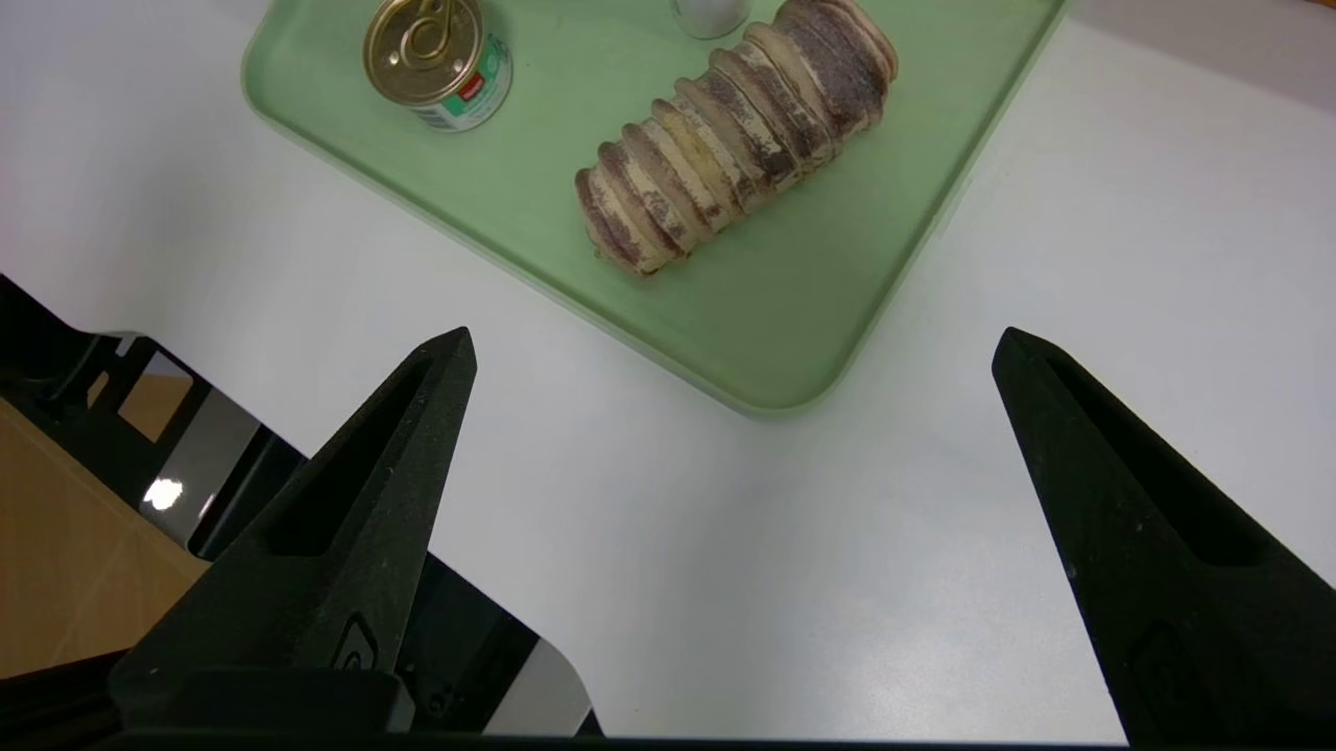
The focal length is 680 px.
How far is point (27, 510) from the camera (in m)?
1.384
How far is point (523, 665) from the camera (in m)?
0.418
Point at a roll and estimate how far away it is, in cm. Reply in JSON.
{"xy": [731, 124], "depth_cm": 28.2}
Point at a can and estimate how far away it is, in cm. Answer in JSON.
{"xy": [433, 56], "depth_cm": 32.8}
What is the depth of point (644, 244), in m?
0.298
